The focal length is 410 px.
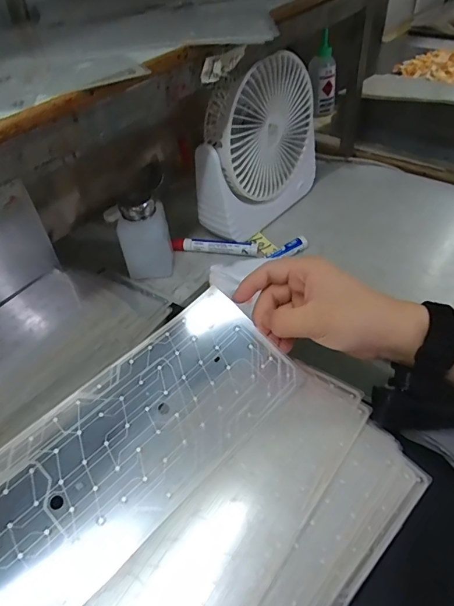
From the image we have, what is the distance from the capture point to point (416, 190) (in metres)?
0.621

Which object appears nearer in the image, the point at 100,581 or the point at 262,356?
the point at 100,581

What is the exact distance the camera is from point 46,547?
0.879ft

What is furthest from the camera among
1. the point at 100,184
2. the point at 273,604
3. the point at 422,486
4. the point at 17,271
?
the point at 100,184

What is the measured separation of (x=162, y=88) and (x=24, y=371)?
0.288 m

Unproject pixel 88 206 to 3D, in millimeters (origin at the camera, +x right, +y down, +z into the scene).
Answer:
(-223, -155, 666)

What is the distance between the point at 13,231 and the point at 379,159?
1.888ft

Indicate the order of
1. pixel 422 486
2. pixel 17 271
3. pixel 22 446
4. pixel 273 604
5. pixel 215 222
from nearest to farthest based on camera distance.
pixel 273 604 → pixel 22 446 → pixel 422 486 → pixel 17 271 → pixel 215 222

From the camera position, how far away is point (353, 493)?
29.8 centimetres

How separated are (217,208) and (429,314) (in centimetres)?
28.4

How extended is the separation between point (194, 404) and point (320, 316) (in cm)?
12.2

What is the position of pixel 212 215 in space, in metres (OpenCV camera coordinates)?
(-0.019, -0.112, 0.530)

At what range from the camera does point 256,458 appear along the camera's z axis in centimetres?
30.7

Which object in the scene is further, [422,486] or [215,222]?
[215,222]

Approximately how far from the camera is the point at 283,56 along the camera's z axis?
46.0 cm

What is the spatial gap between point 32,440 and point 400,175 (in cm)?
63.0

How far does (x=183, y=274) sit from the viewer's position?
524mm

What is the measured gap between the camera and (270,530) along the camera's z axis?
0.912 ft

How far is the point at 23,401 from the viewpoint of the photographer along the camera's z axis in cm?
37.9

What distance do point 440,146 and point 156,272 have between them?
513 millimetres

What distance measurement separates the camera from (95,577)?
26.0 centimetres

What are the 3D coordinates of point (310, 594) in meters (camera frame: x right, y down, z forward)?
(0.052, 0.181, 0.257)

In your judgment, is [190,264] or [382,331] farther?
[190,264]
